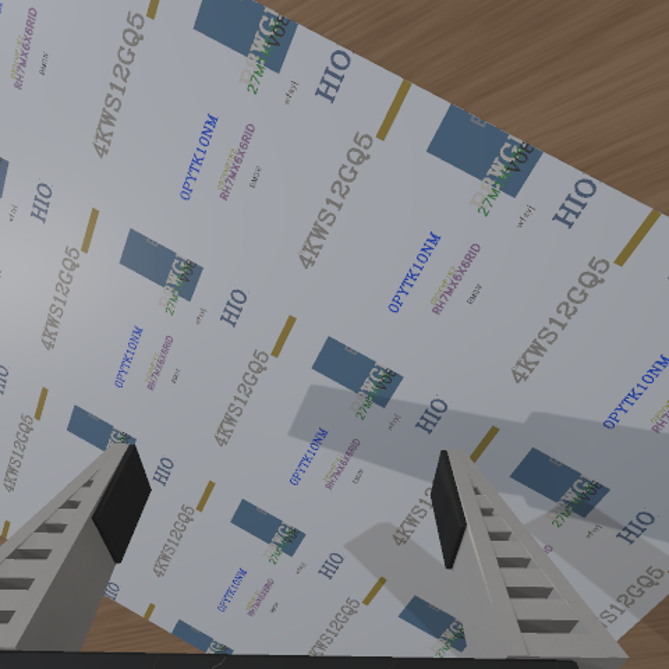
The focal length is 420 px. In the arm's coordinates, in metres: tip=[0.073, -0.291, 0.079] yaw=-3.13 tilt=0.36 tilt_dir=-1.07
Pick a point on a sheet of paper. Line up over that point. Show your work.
Sheet of paper: at (297, 324)
Going straight down, the gripper lands at: (311, 424)
Gap right in the image ~ -0.005 m
Gap up in the image ~ 0.032 m
Image right, in the arm's axes = (cos(yaw), sin(yaw)) = (cos(-3.13), sin(-3.13)) = (-1.000, -0.012)
Image up, in the arm's axes = (-sin(yaw), cos(yaw)) = (0.012, -1.000)
Move = gap right * image right + gap up * image up = -0.005 * (-1.000, -0.012) + 0.032 * (0.012, -1.000) = (0.005, -0.032) m
Target = tip + move = (0.073, -0.291) + (0.005, -0.032) = (0.078, -0.323) m
Length of the move = sqrt(0.005**2 + (-0.032)**2) = 0.032 m
Already lined up (within 0.02 m)? 0.032 >= 0.02, so no
